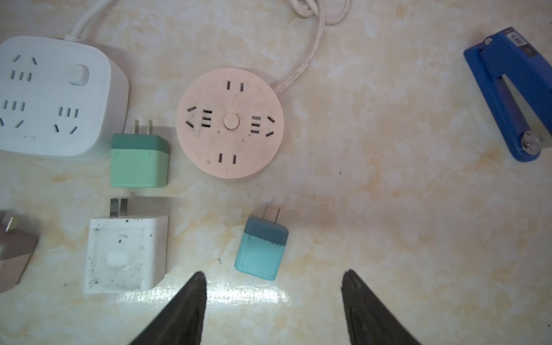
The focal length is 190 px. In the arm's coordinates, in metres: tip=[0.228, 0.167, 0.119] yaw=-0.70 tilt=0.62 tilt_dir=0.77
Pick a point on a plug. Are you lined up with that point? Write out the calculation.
Plug: at (263, 242)
Going straight down, the gripper lands at: (266, 246)
Offset right in the image ≈ -0.003 m
Offset up in the image ≈ 0.003 m
Image right, in the arm's axes = (cos(yaw), sin(yaw)) = (cos(-0.70), sin(-0.70)) = (0.765, -0.644)
Image up, in the arm's axes = (-sin(yaw), cos(yaw)) = (0.644, 0.765)
Move = offset right × image right + offset up × image up = -0.003 × (0.765, -0.644) + 0.003 × (0.644, 0.765) = (0.000, 0.004) m
New position = tip + move = (0.228, 0.167) + (0.000, 0.004) = (0.228, 0.171) m
Length of the move = √(0.000² + 0.004²) = 0.004 m
Lined up (within 0.02 m)? 0.004 < 0.02, so yes
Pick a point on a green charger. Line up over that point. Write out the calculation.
Green charger: at (139, 151)
Going straight down, the gripper lands at: (266, 246)
Offset right in the image ≈ -0.113 m
Offset up in the image ≈ 0.080 m
Image right, in the arm's axes = (cos(yaw), sin(yaw)) = (cos(-0.70), sin(-0.70)) = (0.765, -0.644)
Image up, in the arm's axes = (-sin(yaw), cos(yaw)) = (0.644, 0.765)
Move = offset right × image right + offset up × image up = -0.113 × (0.765, -0.644) + 0.080 × (0.644, 0.765) = (-0.035, 0.134) m
New position = tip + move = (0.228, 0.167) + (-0.035, 0.134) = (0.193, 0.301) m
Length of the move = √((-0.035)² + 0.134²) = 0.138 m
Lined up before the move (within 0.02 m)? 0.138 ≥ 0.02, so no
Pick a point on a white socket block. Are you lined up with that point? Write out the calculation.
White socket block: at (127, 241)
Going straight down, the gripper lands at: (266, 246)
Offset right in the image ≈ -0.115 m
Offset up in the image ≈ 0.008 m
Image right, in the arm's axes = (cos(yaw), sin(yaw)) = (cos(-0.70), sin(-0.70)) = (0.765, -0.644)
Image up, in the arm's axes = (-sin(yaw), cos(yaw)) = (0.644, 0.765)
Move = offset right × image right + offset up × image up = -0.115 × (0.765, -0.644) + 0.008 × (0.644, 0.765) = (-0.083, 0.080) m
New position = tip + move = (0.228, 0.167) + (-0.083, 0.080) = (0.145, 0.247) m
Length of the move = √((-0.083)² + 0.080²) = 0.115 m
Lined up (within 0.02 m)? 0.115 ≥ 0.02, so no
